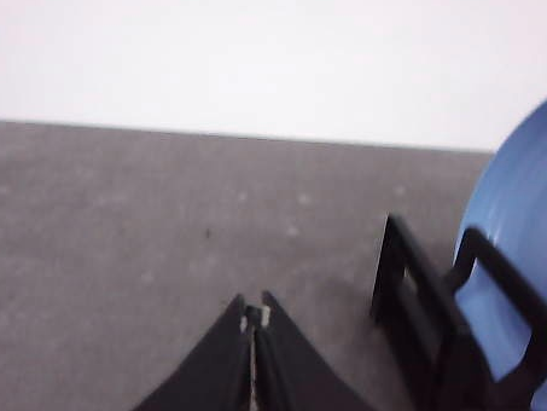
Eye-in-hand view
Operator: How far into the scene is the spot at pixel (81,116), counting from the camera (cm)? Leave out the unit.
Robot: 72.6
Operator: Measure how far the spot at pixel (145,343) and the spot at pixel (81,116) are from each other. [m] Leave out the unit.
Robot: 0.459
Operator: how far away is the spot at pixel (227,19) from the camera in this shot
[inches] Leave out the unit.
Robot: 26.7
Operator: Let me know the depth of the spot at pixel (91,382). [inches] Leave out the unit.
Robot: 12.7
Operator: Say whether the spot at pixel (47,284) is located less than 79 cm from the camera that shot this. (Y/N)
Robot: Y
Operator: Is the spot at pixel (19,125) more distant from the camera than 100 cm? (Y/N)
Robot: N
